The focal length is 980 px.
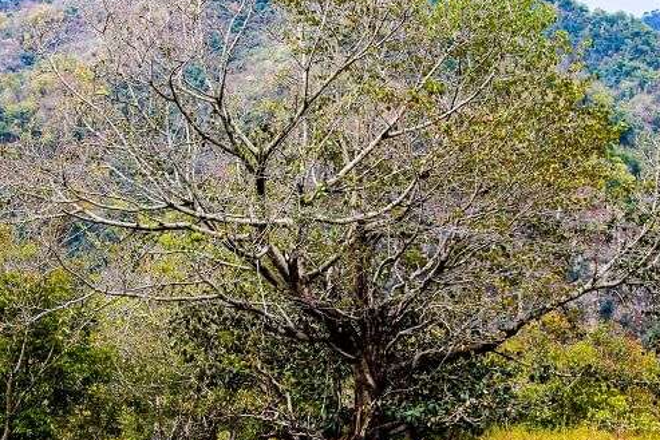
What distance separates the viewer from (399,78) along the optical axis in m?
15.9

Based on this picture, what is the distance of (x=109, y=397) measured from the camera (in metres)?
22.3

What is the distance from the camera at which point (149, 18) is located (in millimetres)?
13037

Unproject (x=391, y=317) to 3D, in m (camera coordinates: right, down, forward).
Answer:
(0.96, 1.52, 15.29)

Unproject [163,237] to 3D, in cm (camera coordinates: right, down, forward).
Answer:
(-426, 45, 2526)

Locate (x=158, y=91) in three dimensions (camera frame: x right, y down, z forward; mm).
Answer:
(-2171, -1629, 12447)

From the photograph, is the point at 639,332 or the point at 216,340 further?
the point at 639,332

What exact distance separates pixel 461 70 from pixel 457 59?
174 millimetres

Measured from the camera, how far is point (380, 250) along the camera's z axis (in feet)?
52.3

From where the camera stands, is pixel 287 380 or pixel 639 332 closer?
pixel 287 380

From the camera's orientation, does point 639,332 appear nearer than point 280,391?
No

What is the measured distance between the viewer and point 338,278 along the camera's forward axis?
602 inches

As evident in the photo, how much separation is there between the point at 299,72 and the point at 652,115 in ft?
223

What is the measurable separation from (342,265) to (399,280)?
1.05 m

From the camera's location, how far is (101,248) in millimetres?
15544

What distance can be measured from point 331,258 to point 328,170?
10.7 feet

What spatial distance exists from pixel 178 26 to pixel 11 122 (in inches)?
1890

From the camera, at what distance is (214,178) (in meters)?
15.2

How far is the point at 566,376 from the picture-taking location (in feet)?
52.1

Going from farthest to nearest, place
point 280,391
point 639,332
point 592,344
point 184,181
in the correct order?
point 639,332
point 592,344
point 280,391
point 184,181

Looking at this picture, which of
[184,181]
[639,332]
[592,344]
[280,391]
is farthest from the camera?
[639,332]

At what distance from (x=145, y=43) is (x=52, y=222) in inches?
227

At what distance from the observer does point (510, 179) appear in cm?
1411
